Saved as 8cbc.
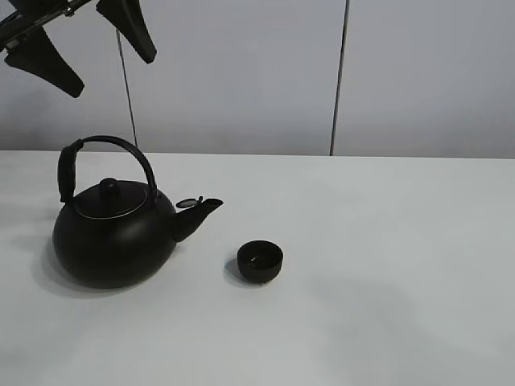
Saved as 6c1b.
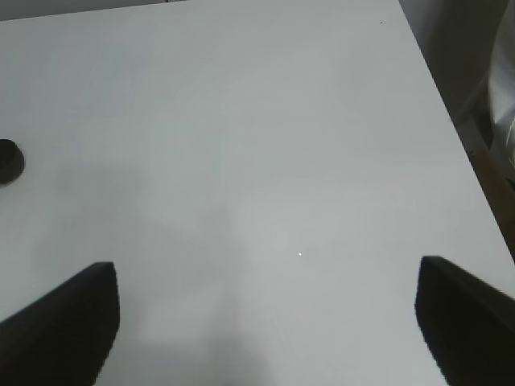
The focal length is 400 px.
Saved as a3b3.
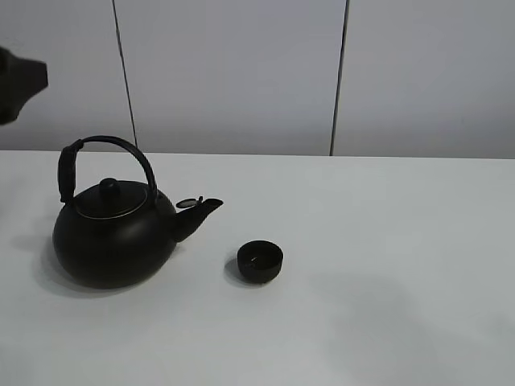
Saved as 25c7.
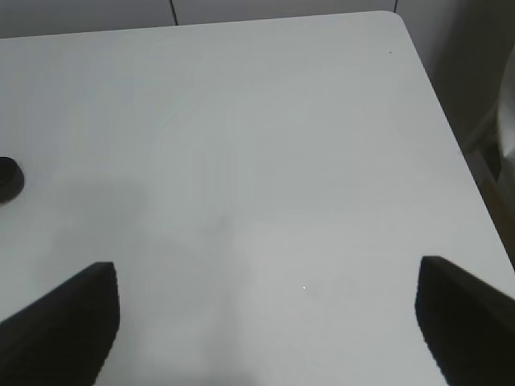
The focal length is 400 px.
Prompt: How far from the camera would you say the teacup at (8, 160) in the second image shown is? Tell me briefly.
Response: Maybe 46.2cm.

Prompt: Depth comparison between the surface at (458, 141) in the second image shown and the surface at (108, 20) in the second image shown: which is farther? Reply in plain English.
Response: The surface at (108, 20) in the second image shown, by depth.

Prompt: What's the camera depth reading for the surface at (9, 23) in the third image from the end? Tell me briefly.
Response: 62.1cm, roughly.

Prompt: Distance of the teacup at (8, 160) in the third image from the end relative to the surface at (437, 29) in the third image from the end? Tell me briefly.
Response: Estimated: 80.5cm.

